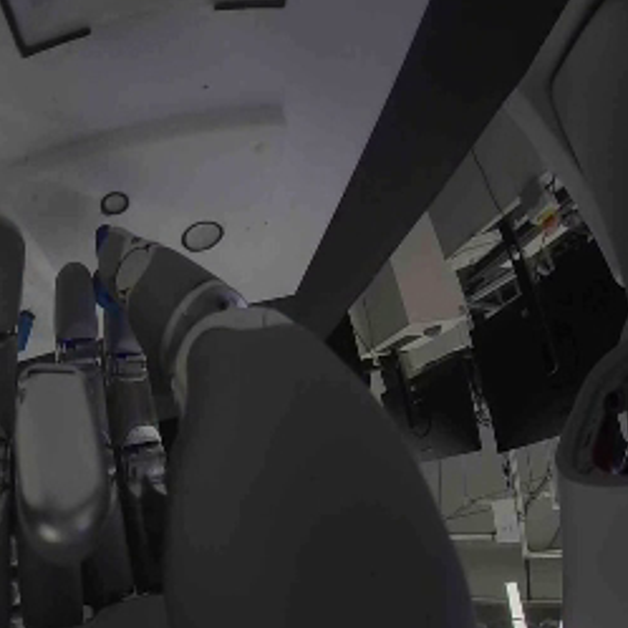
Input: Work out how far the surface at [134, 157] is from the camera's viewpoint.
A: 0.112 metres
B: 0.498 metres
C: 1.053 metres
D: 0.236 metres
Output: A: 0.112 metres
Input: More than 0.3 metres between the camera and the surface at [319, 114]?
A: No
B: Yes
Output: A: No
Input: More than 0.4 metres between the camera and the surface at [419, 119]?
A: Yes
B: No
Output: B: No
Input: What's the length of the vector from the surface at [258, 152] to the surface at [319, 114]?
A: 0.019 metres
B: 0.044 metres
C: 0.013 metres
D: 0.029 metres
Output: D: 0.029 metres
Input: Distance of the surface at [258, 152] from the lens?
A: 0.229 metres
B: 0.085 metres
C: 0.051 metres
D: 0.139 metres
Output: D: 0.139 metres
